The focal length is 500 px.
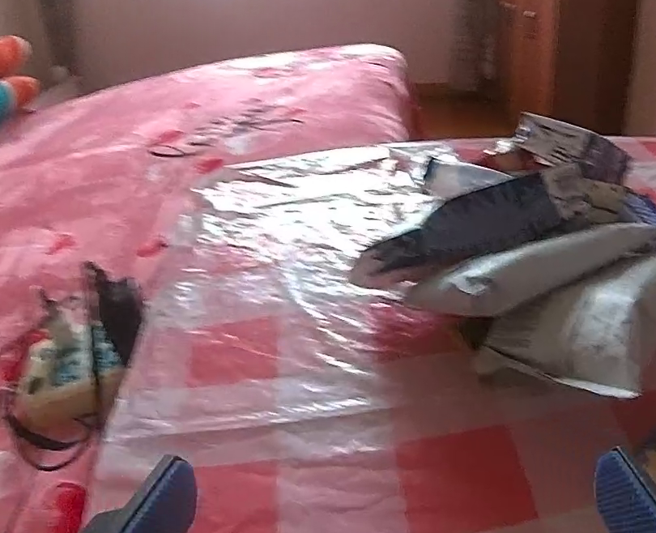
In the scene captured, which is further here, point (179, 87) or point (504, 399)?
point (179, 87)

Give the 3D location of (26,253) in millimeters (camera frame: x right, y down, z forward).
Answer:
(-495, -33, 705)

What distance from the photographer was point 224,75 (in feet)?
4.880

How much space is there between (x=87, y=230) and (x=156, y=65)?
229.3 cm

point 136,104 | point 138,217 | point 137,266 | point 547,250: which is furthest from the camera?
point 136,104

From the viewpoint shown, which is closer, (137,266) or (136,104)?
(137,266)

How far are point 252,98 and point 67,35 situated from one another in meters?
2.143

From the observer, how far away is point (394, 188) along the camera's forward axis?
0.442m

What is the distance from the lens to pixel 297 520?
0.199 metres

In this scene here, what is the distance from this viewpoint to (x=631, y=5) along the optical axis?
1.269 meters

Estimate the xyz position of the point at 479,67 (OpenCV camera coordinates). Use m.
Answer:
(0.772, -1.084, 2.428)

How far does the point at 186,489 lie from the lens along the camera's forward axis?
0.105m

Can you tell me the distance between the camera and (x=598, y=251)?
0.704 ft

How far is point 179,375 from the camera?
28.6 cm

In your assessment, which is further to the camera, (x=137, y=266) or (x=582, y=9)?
(x=582, y=9)

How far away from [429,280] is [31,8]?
318.6cm

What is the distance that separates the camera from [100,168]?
915mm

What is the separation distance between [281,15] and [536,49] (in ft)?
4.736

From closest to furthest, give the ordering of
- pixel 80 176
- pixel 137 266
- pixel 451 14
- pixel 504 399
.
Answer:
pixel 504 399 → pixel 137 266 → pixel 80 176 → pixel 451 14

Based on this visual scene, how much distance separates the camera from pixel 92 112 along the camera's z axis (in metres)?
1.467

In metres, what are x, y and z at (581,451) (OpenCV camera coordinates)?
(0.119, 0.086, 0.201)

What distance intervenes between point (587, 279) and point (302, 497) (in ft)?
0.554

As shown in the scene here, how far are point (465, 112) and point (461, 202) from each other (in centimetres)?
227.8
